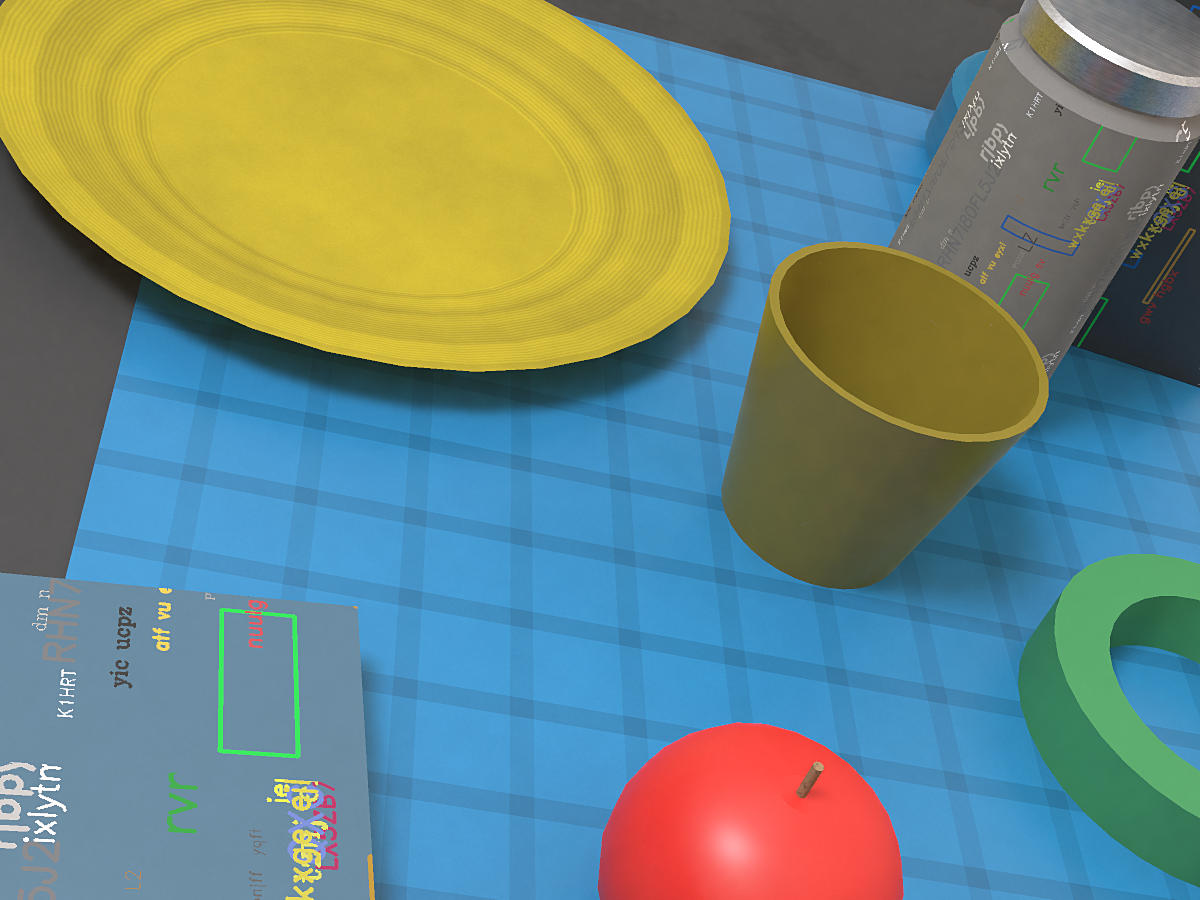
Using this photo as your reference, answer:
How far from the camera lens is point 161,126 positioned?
60.7cm

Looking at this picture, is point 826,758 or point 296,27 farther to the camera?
point 296,27

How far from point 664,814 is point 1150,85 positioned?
27.5cm

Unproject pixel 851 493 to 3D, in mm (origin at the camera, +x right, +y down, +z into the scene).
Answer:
(72, 12, 511)

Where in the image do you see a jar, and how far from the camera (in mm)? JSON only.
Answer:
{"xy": [1060, 158], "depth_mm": 545}

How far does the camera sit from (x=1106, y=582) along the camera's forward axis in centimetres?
55.0

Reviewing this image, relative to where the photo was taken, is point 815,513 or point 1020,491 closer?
point 815,513

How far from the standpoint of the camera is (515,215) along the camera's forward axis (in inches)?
24.90

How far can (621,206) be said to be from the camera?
648mm

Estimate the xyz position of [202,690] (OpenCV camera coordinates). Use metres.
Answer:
(-0.093, 0.056, 0.418)

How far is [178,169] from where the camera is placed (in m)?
0.592

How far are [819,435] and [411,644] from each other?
12.8 cm

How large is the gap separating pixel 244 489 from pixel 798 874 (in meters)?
0.202

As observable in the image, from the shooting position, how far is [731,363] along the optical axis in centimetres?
61.5

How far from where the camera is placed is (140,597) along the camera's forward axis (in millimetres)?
433

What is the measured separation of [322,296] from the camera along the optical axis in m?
0.559

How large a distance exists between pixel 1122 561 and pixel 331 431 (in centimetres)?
24.9

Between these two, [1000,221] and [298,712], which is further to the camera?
[1000,221]
